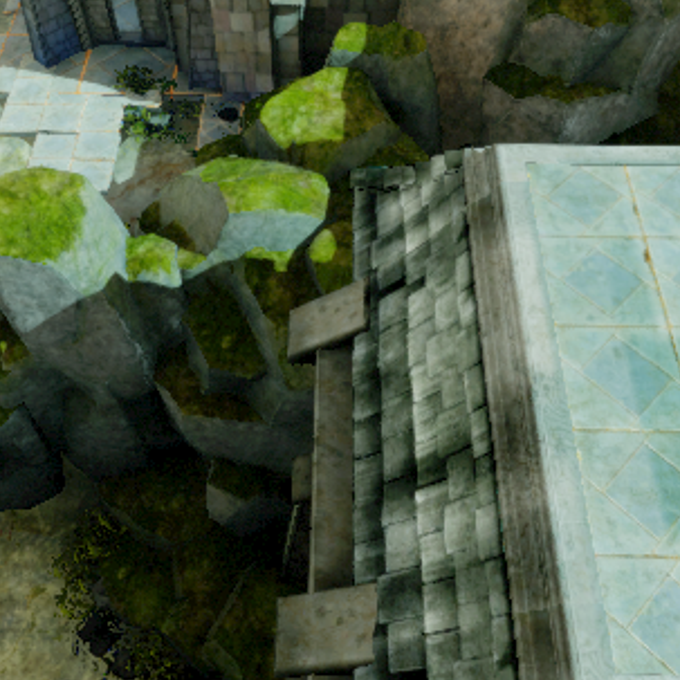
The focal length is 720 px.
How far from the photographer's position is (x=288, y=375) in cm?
1293

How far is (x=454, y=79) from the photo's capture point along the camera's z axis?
55.4 feet

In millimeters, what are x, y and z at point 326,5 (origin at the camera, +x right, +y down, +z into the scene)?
(-398, -8423, 19014)

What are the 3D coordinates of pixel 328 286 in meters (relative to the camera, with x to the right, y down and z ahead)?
(-0.23, -0.91, 12.92)

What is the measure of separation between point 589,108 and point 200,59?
10.8 m

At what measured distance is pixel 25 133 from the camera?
20399mm

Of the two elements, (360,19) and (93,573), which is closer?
(93,573)

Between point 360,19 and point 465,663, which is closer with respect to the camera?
point 465,663

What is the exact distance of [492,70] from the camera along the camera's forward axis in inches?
638

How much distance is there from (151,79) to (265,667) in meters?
16.7

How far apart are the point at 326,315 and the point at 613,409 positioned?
3.57m

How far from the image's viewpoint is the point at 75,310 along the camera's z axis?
12.7 m

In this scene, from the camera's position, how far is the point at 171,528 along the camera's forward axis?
1644 centimetres

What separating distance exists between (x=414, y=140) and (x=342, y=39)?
263 cm

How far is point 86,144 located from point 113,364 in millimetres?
9075

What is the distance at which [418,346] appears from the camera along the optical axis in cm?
719

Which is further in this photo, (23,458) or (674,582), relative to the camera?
(23,458)

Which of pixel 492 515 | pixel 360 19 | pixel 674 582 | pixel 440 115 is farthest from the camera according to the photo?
pixel 360 19

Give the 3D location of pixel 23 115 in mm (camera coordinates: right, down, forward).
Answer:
(-9101, -6346, 20736)

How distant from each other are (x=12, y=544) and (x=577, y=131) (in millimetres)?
16507

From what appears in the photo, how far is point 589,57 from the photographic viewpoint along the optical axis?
15635mm

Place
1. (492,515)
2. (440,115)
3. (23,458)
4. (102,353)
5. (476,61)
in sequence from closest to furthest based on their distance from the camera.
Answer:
(492,515) → (102,353) → (23,458) → (476,61) → (440,115)

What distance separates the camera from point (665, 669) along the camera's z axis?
4651 millimetres
